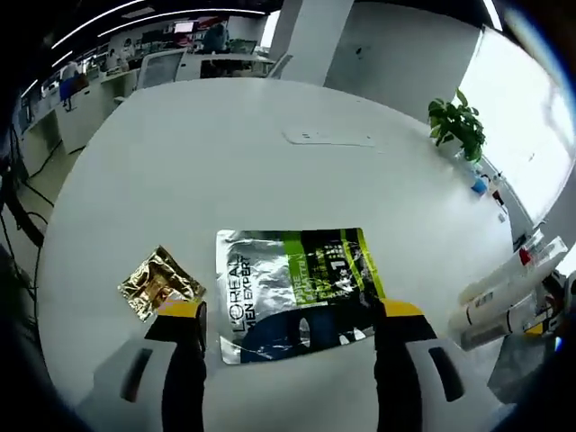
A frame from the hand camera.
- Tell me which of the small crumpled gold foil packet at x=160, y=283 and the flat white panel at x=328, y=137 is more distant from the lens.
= flat white panel
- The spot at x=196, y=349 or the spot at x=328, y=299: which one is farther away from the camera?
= spot at x=328, y=299
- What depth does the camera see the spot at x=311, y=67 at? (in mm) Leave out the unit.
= 2179
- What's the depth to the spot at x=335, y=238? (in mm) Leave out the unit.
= 201
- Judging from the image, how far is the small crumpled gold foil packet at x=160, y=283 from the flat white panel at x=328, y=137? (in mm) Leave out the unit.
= 383
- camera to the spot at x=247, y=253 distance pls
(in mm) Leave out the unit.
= 169
